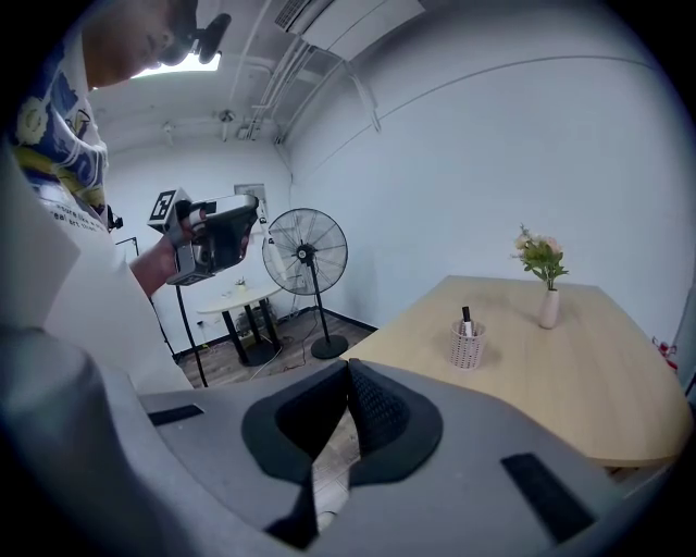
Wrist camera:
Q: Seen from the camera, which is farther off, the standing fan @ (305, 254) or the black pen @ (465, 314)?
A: The standing fan.
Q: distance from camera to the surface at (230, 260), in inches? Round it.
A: Approximately 10 in.
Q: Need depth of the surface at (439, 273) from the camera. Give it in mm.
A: Approximately 1148 mm.
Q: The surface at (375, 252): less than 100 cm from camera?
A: No.
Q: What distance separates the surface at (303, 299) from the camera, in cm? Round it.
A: Approximately 287 cm.
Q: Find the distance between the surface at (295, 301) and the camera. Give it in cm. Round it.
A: Approximately 277 cm.
